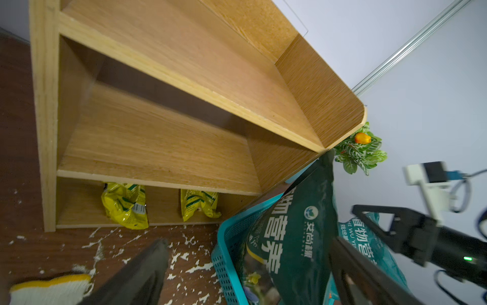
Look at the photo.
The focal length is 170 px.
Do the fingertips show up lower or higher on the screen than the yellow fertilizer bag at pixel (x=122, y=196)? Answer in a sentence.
The fingertips are lower in the picture.

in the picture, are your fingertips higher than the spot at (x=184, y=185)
No.

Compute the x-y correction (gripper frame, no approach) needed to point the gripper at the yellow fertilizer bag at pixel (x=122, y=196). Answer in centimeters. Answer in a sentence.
Move the gripper 20.5 cm left and 10.6 cm down.

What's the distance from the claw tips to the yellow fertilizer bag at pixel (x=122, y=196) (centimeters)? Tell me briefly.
Close to 28.1 cm.

